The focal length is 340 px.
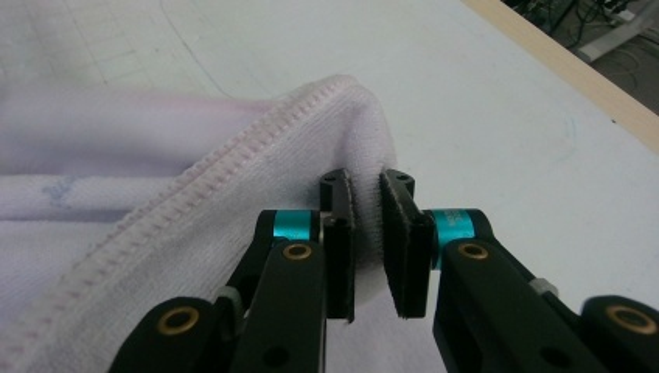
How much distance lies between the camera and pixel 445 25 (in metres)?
0.277

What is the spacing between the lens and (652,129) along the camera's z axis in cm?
25.2

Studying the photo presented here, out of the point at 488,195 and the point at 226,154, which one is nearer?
the point at 226,154

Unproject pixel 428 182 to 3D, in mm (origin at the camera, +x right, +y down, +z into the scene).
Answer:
(58, -2, 196)

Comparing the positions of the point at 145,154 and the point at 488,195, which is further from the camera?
the point at 488,195

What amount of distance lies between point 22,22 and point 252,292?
0.282 metres

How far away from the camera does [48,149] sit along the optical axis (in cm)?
17.4

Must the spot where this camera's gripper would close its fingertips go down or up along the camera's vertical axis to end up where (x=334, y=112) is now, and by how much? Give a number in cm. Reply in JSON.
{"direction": "up", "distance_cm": 3.0}

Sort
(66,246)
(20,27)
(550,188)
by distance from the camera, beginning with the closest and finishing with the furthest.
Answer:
(66,246), (550,188), (20,27)

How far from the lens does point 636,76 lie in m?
1.305

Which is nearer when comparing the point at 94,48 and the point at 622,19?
the point at 94,48

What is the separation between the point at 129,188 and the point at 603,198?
0.268m

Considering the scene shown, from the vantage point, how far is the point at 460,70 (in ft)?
0.819

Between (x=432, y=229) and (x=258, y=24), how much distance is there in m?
0.234

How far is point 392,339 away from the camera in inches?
5.98

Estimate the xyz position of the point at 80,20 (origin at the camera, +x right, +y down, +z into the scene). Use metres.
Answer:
(-0.174, -0.116, 0.235)

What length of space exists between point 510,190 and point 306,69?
6.00 inches

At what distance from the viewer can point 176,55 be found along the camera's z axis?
22.8 cm

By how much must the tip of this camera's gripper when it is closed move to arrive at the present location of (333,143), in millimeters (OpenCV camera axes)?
(-7, -21, 3)

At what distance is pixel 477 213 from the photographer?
80 mm

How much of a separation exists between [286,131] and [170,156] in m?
0.103

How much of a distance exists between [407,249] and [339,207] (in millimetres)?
19

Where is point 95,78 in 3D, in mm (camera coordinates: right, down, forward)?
(-146, -67, 210)

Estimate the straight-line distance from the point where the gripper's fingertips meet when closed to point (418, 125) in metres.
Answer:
0.125

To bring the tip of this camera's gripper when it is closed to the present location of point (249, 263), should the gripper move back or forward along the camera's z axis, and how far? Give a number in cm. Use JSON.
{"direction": "back", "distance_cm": 4.1}

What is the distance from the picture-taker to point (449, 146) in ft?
0.696

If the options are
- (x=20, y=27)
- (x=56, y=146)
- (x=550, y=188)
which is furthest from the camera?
(x=20, y=27)
